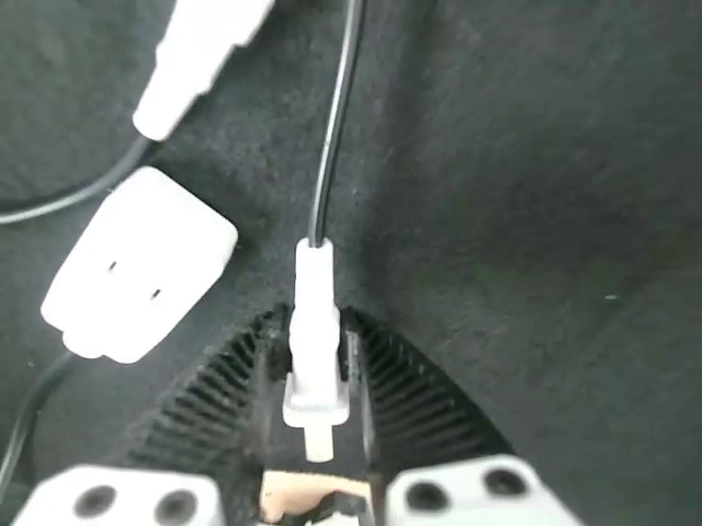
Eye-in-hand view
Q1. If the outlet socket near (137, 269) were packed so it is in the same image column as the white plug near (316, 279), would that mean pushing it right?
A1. Yes

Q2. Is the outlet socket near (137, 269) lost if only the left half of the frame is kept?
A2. No

